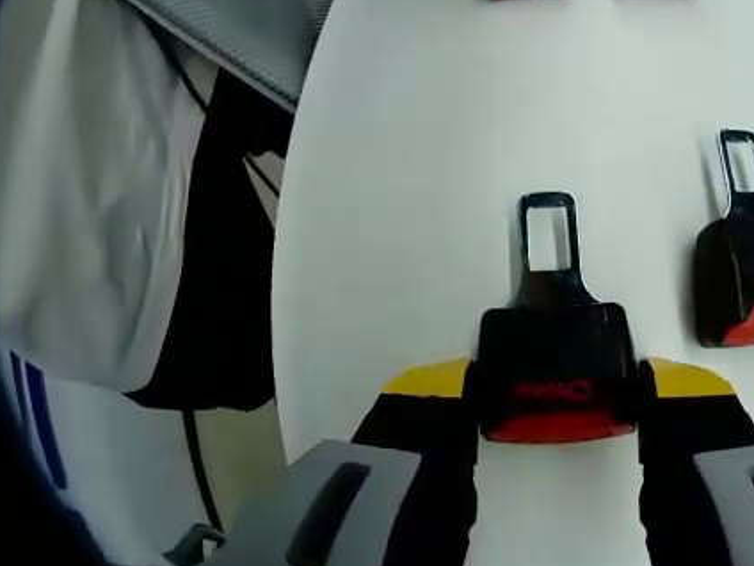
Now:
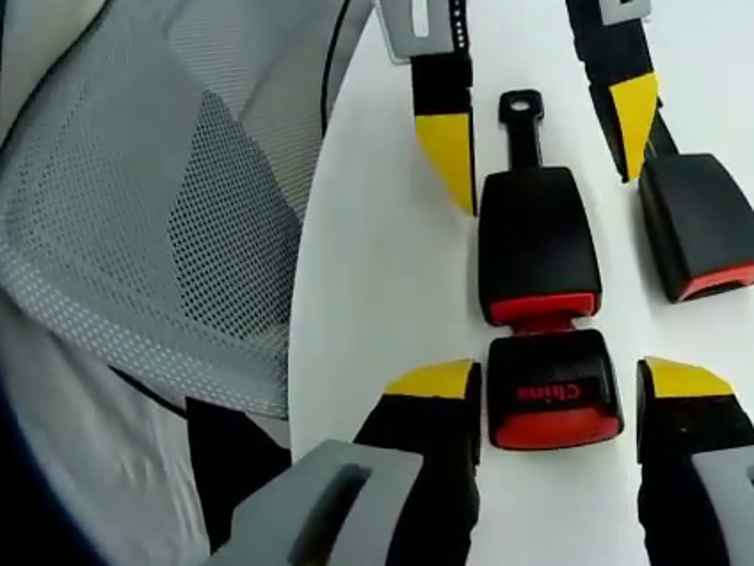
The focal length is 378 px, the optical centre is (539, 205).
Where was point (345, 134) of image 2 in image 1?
out of view
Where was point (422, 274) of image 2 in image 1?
out of view
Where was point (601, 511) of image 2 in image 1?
[566, 129]
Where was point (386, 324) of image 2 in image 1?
[404, 13]
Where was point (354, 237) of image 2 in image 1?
out of view
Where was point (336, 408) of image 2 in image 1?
[350, 68]
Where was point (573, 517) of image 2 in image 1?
[540, 131]
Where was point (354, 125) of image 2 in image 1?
out of view
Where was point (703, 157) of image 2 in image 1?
out of view
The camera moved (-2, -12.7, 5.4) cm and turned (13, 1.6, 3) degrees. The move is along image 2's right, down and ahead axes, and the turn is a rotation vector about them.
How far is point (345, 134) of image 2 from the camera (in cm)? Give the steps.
Same point in image 1: out of view, so can't triangulate
Depth by eye ≈ 24.7 cm
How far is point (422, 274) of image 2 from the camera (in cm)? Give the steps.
Same point in image 1: out of view, so can't triangulate
Depth by eye ≈ 18.6 cm
